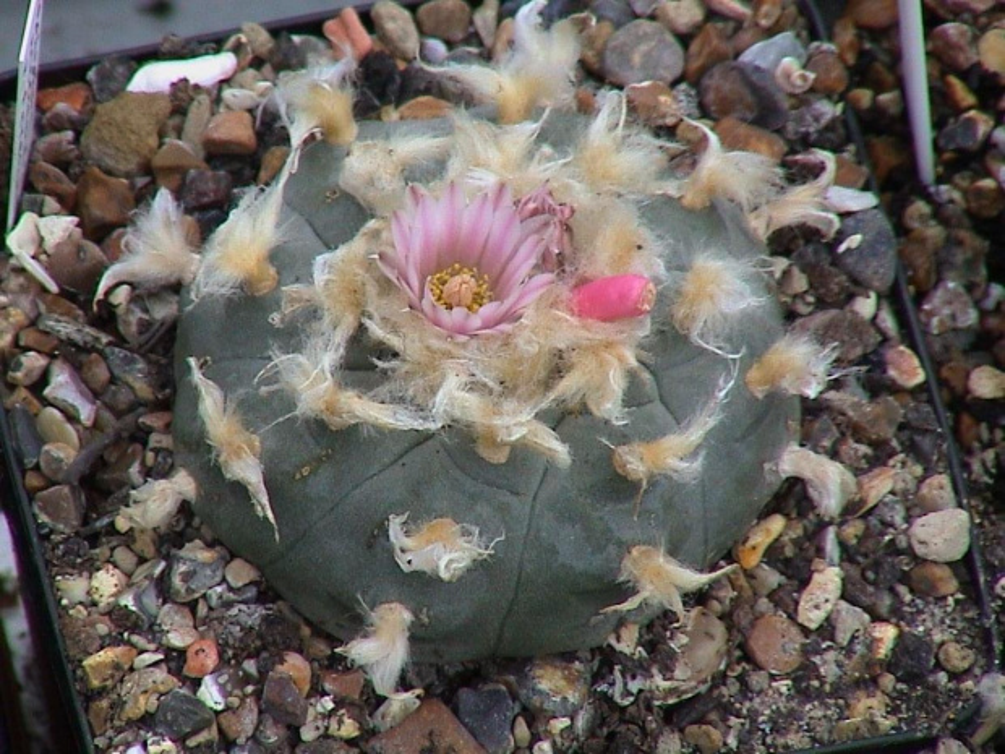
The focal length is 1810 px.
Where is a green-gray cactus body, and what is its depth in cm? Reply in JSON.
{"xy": [446, 466], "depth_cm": 23.3}
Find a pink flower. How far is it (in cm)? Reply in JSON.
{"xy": [466, 258], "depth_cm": 23.7}
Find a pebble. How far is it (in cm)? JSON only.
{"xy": [125, 133], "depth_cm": 29.2}
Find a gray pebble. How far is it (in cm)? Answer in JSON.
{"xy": [642, 54], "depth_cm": 30.4}
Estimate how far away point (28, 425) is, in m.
0.28
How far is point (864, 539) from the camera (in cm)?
28.1
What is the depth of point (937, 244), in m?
0.30
